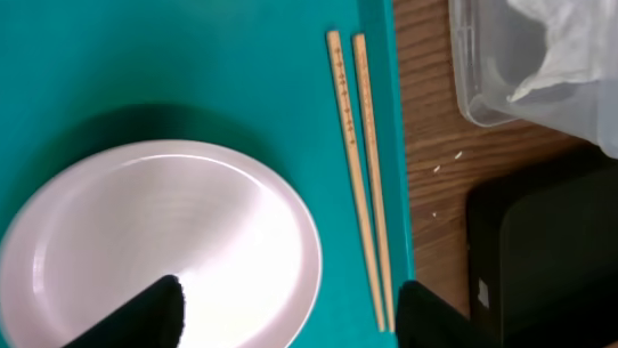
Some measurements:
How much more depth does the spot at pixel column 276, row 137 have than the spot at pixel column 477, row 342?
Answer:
The gap is 17.2 cm.
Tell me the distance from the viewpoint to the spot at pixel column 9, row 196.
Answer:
The spot at pixel column 9, row 196 sits about 19.9 cm away.
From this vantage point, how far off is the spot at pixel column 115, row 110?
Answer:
The camera is 20.2 cm from the spot at pixel column 115, row 110.
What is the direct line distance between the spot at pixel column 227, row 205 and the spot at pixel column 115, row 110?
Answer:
Estimated: 8.7 cm.
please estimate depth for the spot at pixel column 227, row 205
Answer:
About 23.6 cm.
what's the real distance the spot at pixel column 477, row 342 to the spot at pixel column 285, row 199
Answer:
About 17.9 cm apart.
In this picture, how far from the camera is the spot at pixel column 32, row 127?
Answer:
Roughly 19.2 cm.
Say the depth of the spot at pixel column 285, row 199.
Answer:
Roughly 23.8 cm from the viewpoint.
